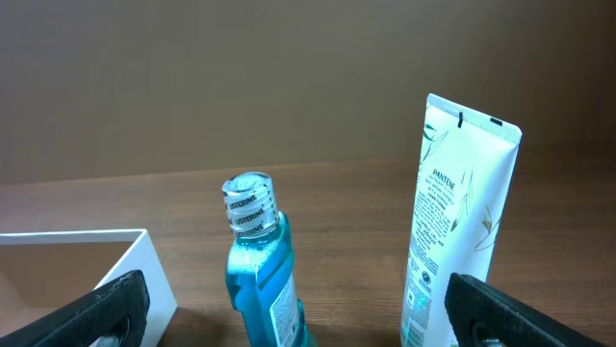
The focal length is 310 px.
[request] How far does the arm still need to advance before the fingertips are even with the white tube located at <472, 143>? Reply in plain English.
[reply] It's 7.3 cm.
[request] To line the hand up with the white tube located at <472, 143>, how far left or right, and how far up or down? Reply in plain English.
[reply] 8.1 cm to the right and 2.1 cm up should do it.
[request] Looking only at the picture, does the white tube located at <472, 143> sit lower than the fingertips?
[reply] No.
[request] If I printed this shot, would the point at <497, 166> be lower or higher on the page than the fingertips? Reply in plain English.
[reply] The point at <497, 166> is higher in the shot.
